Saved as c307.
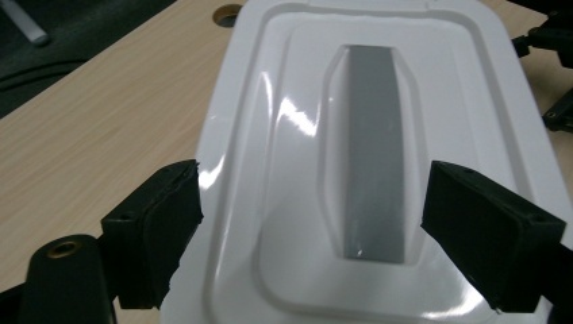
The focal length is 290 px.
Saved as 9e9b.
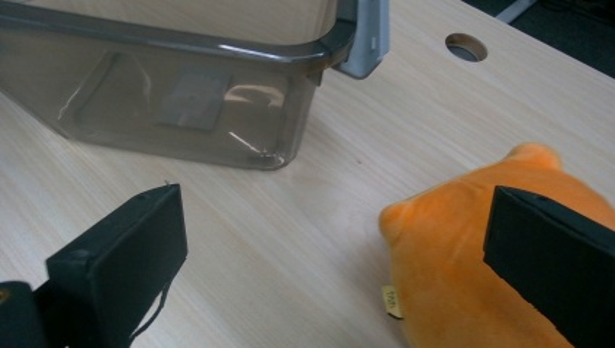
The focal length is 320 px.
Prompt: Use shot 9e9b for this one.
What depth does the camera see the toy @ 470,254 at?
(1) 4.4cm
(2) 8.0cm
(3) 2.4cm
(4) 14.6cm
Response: 4

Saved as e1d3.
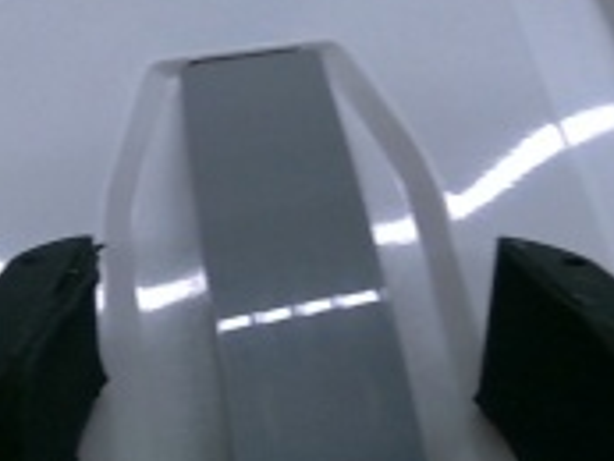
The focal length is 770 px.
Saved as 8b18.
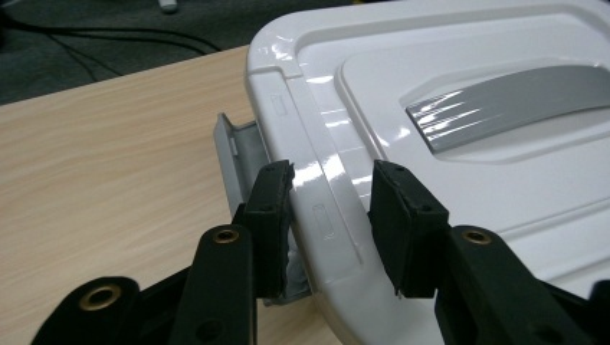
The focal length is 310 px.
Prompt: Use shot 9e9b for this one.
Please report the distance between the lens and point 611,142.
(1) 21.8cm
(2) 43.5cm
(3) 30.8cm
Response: 3

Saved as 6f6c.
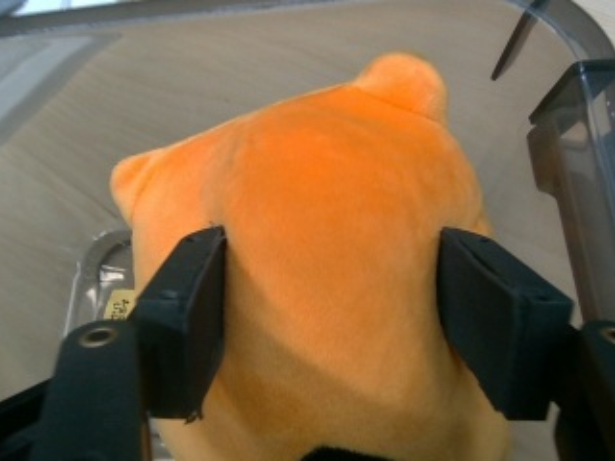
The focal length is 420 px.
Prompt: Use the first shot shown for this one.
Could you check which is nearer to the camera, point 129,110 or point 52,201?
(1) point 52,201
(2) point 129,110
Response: 1

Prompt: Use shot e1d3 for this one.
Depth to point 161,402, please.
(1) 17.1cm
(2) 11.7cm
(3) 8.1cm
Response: 2

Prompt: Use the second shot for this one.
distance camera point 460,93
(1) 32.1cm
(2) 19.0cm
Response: 1

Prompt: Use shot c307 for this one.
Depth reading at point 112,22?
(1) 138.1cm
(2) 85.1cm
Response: 1

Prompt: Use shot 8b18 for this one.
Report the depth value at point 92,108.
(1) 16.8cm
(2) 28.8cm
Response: 2

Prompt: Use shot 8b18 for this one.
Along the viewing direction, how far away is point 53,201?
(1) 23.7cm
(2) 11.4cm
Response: 1

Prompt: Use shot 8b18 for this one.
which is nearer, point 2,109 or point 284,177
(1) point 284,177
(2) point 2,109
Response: 1

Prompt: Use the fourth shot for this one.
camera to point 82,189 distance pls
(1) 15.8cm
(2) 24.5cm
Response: 2

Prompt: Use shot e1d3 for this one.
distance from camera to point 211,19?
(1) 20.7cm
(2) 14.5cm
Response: 2

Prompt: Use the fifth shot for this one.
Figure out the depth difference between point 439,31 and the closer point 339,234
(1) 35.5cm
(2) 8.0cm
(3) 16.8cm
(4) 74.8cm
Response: 3

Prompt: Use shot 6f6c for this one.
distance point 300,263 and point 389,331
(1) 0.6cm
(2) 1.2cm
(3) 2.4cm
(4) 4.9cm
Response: 3

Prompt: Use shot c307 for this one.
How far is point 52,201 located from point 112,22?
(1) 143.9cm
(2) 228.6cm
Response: 1

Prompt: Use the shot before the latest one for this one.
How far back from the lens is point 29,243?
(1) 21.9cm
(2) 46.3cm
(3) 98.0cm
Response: 1

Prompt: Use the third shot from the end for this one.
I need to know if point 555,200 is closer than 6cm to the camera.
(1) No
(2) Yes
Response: 1

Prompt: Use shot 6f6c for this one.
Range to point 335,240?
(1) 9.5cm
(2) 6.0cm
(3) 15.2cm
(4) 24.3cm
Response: 1

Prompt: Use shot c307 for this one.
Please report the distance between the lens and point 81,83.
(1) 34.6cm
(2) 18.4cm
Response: 1

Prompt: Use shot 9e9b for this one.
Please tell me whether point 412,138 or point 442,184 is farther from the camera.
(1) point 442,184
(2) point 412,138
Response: 2

